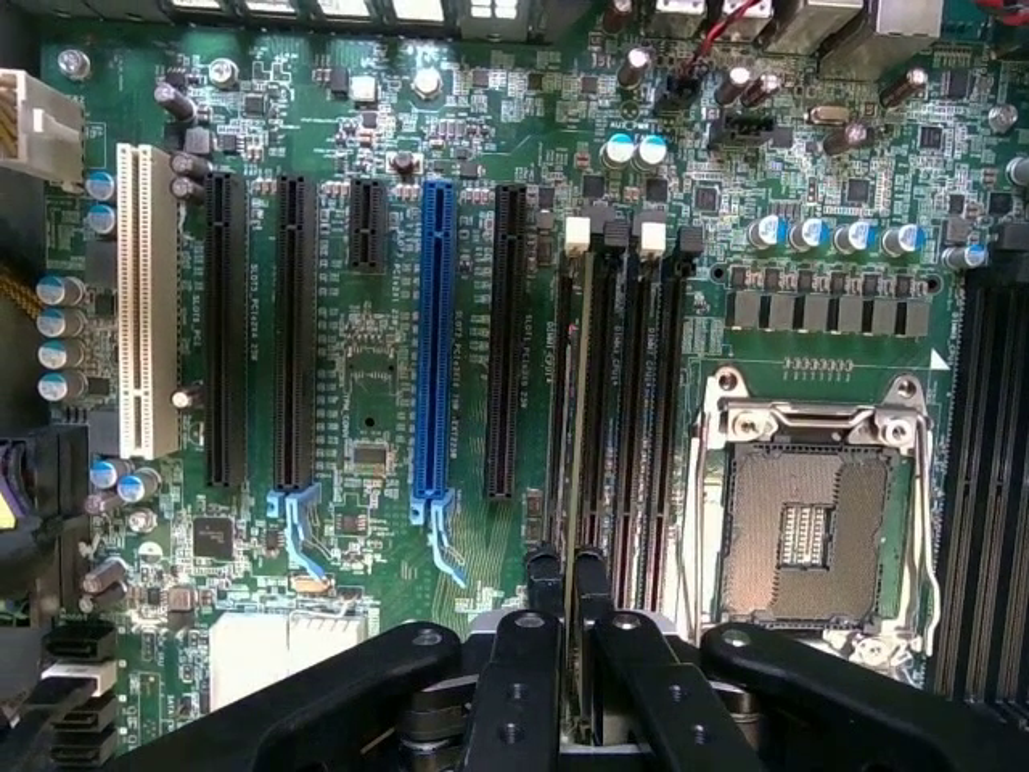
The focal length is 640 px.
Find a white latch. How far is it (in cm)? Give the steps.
Position in the image: (579, 235)
Endpoints: (578, 216), (578, 256)
Size in the image = 256 - 216 = 40 px
Actual size ~ 1.1 cm
Distance from the camera = focal length * actual size / size in the image = 640 * 1.1 / 40 = 17.6 cm
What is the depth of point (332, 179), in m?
0.18
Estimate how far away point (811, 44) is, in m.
0.18
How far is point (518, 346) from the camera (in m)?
0.19
